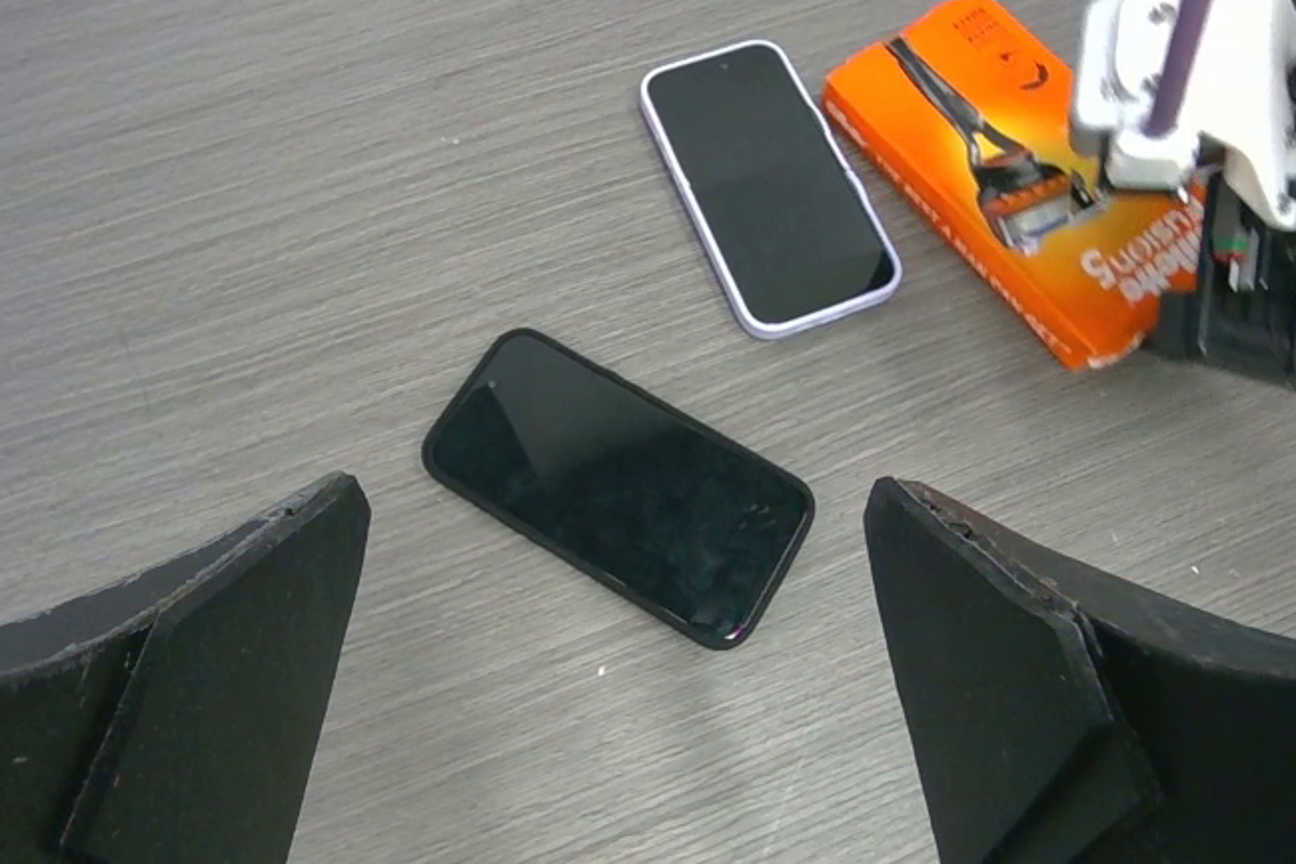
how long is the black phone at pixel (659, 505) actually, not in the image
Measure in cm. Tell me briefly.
That's around 15.1 cm.
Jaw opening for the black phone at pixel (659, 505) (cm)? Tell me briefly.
Roughly 7.4 cm.
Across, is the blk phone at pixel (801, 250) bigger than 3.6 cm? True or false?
true
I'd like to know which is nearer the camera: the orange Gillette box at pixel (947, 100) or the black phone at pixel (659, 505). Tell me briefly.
The black phone is closer to the camera.
